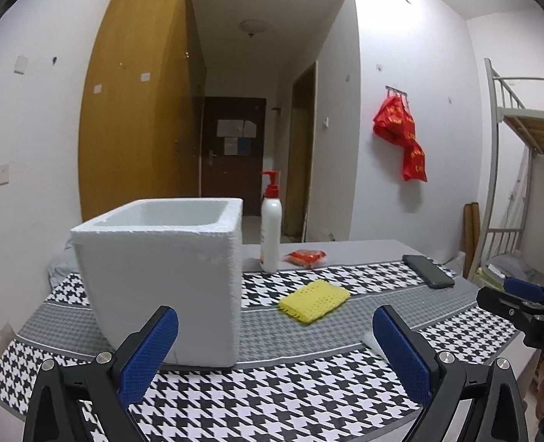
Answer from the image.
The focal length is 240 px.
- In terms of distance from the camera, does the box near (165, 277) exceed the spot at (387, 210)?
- No
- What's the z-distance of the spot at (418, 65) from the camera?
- 1286 millimeters
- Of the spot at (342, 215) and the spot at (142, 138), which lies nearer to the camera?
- The spot at (142, 138)
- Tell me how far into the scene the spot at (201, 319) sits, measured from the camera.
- 201 millimeters
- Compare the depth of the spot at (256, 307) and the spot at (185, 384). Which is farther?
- The spot at (256, 307)
